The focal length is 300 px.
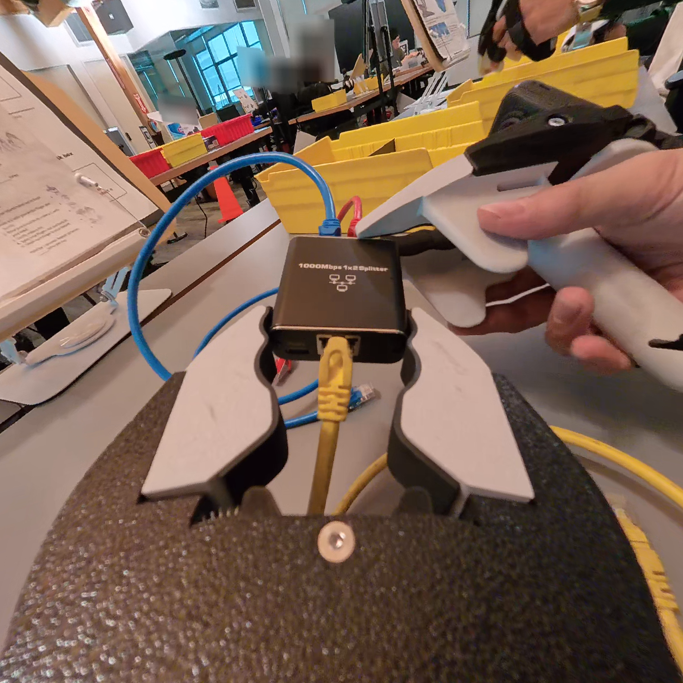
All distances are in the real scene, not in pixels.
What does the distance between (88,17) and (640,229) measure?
26.208ft

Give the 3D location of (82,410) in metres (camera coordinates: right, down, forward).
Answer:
(-0.269, 0.071, 0.310)

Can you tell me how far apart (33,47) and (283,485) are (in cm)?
821.8

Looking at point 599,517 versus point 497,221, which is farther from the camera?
point 497,221

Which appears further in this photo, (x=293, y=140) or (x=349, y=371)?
(x=293, y=140)

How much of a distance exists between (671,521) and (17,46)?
8334mm

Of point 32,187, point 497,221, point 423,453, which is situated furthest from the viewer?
point 32,187

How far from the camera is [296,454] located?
0.208 meters

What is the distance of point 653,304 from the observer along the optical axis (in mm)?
124

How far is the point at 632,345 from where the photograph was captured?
12.9 cm

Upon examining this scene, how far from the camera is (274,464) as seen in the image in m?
0.073

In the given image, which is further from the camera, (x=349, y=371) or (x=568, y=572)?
(x=349, y=371)

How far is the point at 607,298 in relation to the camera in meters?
0.133

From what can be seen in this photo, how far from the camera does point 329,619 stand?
42 millimetres

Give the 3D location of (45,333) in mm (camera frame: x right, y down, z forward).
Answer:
(-1536, -46, 1539)

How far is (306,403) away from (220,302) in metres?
0.243

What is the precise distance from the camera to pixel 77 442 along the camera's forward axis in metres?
0.276

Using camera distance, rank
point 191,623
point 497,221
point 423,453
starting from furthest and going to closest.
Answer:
point 497,221 → point 423,453 → point 191,623

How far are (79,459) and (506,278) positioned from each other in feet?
1.173

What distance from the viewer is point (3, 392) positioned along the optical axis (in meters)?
0.373

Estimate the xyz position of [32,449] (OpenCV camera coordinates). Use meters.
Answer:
(-0.295, 0.102, 0.286)

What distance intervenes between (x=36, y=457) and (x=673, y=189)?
46.2 centimetres

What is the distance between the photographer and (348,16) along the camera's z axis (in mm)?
4689
